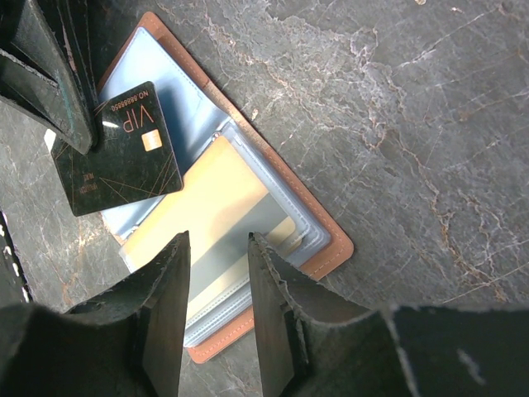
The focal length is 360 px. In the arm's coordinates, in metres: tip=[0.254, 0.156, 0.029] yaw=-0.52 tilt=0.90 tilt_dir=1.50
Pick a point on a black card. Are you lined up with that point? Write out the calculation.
Black card: pixel (126, 173)
Where the gripper would land if lowered straight down: (232, 234)
Error right in the image ≈ -0.062 m
Error up in the image ≈ 0.027 m
Image right, in the arm's axes = (cos(yaw), sin(yaw)) = (cos(-0.52), sin(-0.52)) = (0.868, -0.497)
Image up, in the arm's axes = (-sin(yaw), cos(yaw)) = (0.497, 0.868)
Move = error right * image right + error up * image up = -0.062 * (0.868, -0.497) + 0.027 * (0.497, 0.868) = (-0.040, 0.054) m
Target = tip + move = (0.254, 0.156) + (-0.040, 0.054) = (0.214, 0.210) m
Distance to move = sqrt((-0.040)^2 + 0.054^2) = 0.067 m
Lined up (within 0.02 m)? 0.067 >= 0.02, so no
